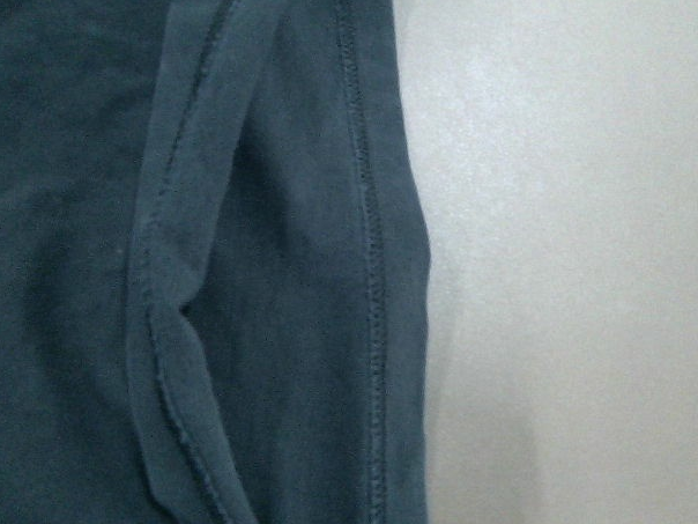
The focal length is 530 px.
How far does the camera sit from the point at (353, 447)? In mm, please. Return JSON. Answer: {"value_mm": 150}
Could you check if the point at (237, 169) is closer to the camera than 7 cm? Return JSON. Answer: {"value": false}
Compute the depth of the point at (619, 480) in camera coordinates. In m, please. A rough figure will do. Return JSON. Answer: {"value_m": 0.17}
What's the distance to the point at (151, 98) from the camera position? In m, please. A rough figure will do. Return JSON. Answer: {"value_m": 0.17}
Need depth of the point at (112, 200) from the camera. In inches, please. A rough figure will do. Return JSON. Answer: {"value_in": 6}
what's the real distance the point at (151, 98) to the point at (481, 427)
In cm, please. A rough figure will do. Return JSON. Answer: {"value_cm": 15}
